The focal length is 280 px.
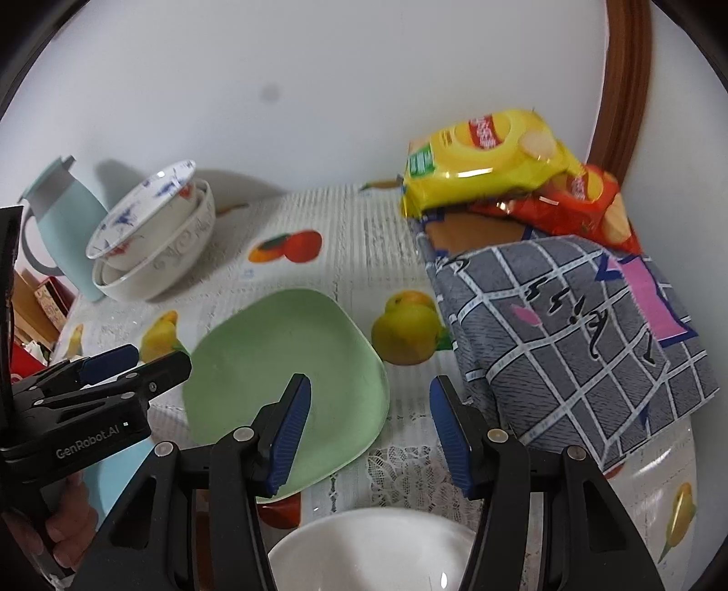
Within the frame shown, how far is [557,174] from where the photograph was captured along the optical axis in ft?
0.615

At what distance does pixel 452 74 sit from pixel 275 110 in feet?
0.747

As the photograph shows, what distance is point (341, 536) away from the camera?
103mm

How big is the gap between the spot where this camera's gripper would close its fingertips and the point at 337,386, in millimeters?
76

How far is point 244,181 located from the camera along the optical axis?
1.137 feet

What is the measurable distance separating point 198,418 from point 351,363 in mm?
123

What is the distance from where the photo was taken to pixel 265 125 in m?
0.286

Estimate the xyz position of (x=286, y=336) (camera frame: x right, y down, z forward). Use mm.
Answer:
(-68, 21, 221)

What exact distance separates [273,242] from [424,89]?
26.9 centimetres

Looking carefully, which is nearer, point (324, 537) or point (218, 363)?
point (324, 537)

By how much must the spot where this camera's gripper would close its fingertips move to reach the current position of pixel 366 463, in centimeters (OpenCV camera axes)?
(-0.4, 6.4, 3.5)

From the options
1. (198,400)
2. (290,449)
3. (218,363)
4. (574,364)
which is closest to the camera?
(290,449)

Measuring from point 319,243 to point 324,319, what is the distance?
0.113m

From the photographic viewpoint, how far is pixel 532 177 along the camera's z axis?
0.660 feet

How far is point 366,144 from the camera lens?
32.7cm

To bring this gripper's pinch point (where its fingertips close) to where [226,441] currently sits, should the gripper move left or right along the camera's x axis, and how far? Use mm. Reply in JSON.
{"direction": "left", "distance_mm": 44}

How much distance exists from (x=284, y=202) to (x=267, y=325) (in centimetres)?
21.0

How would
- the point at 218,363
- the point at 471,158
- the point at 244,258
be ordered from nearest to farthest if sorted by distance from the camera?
1. the point at 218,363
2. the point at 471,158
3. the point at 244,258

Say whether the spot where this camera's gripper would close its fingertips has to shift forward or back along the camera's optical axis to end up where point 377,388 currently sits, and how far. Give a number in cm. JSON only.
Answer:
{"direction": "forward", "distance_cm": 4.7}

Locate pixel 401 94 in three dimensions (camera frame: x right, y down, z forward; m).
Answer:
(0.039, -0.268, 0.271)

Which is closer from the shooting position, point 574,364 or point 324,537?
point 324,537

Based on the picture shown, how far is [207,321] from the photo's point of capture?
0.783 ft

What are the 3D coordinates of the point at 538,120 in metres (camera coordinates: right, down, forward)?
(0.167, -0.188, 0.193)

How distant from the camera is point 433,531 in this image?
0.098 m

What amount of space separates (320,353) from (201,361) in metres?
0.100

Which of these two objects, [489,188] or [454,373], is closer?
[454,373]

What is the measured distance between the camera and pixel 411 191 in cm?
25.6
